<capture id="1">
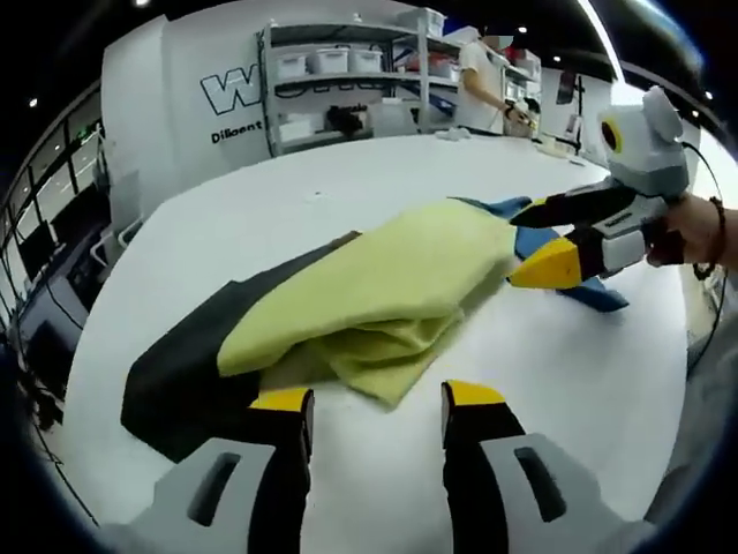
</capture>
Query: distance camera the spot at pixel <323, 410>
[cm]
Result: 12.7
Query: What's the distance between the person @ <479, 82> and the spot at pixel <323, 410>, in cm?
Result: 166.8
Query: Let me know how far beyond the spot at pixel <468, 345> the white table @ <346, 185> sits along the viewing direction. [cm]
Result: 27.7
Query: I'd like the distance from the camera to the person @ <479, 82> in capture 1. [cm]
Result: 102.3
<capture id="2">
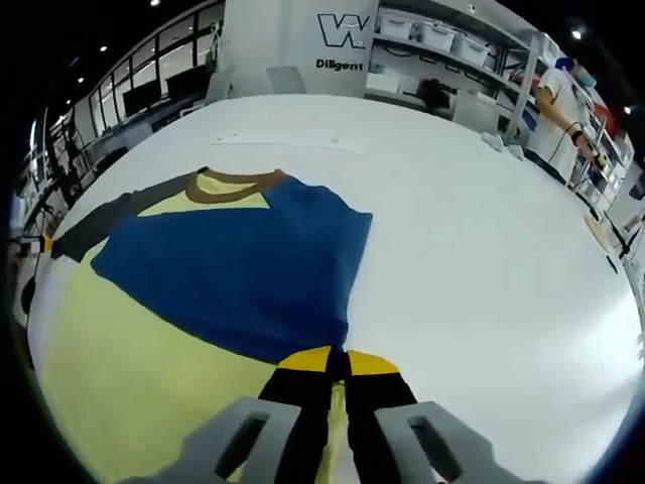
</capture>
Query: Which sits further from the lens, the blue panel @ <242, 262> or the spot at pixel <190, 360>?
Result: blue panel @ <242, 262>
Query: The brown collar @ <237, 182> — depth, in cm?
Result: 22.5
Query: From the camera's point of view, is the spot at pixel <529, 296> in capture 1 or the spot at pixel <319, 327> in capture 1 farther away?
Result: spot at pixel <529, 296> in capture 1
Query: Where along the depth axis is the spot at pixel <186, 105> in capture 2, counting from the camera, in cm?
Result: 138.1
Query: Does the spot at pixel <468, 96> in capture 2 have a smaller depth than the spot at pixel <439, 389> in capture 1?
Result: No.
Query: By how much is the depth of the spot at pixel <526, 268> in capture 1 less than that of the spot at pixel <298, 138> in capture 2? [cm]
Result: 20.3
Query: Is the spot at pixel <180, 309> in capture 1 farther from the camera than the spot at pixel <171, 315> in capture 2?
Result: Yes.
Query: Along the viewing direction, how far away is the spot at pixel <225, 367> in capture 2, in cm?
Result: 10.5
